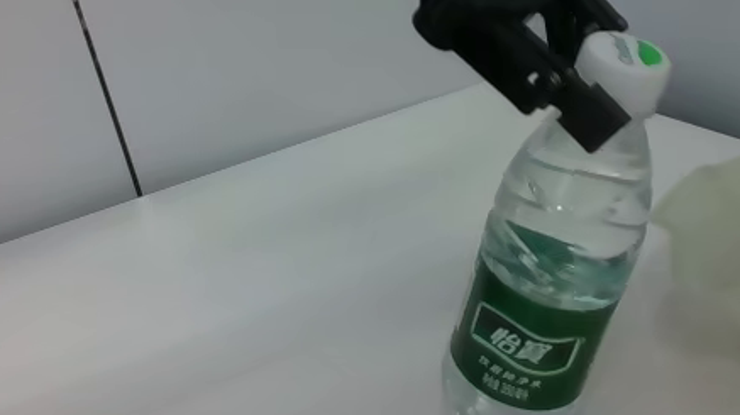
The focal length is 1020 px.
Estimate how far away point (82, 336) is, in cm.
62.6
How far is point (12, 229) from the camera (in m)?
0.83
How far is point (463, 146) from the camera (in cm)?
80.3
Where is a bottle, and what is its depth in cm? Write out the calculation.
Position in the image: (566, 224)
Edges: (489, 214), (630, 268)
Apparent size = √((630 - 489)² + (268 - 214)²) = 151 px
Real size ≈ 6.0 cm
Depth = focal length · real size / apparent size = 1020 · 6.0 / 151 = 40.5 cm
